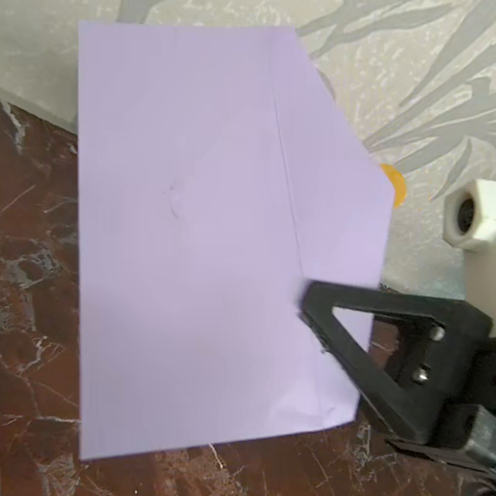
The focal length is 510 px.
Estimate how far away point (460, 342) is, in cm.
23.8
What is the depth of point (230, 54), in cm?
28.2
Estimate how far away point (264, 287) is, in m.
0.247
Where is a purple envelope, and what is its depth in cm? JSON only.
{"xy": [233, 189], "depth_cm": 25.6}
